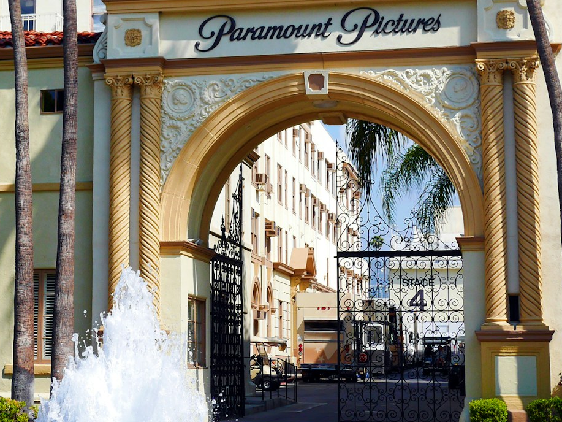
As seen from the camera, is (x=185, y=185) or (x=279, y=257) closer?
(x=185, y=185)

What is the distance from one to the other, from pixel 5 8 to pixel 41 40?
3017cm

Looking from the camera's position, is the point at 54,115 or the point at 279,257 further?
the point at 279,257

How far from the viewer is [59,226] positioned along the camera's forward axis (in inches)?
786

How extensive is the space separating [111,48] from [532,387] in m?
9.69

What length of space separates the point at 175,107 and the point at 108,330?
981cm

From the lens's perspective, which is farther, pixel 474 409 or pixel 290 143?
pixel 290 143

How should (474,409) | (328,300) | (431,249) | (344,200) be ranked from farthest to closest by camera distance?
(344,200) > (328,300) > (431,249) > (474,409)

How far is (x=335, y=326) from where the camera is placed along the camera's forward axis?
1863 inches

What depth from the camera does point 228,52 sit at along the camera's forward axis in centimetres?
2163

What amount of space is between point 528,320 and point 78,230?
841 cm

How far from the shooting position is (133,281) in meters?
20.0

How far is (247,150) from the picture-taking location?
2388 cm

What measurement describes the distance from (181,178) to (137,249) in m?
1.55

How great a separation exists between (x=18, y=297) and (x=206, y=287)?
4.81 meters

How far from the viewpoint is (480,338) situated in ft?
66.3

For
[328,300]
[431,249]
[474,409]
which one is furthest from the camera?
[328,300]

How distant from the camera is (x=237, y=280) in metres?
26.0

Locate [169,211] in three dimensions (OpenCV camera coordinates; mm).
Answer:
(-2084, 7, 21665)

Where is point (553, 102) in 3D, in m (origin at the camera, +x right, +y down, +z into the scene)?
(4.37, -1.75, 19.10)

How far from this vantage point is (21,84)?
20172mm

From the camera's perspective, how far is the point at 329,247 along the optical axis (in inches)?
2780

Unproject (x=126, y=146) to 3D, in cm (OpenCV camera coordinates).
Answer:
(-290, -120, 2165)
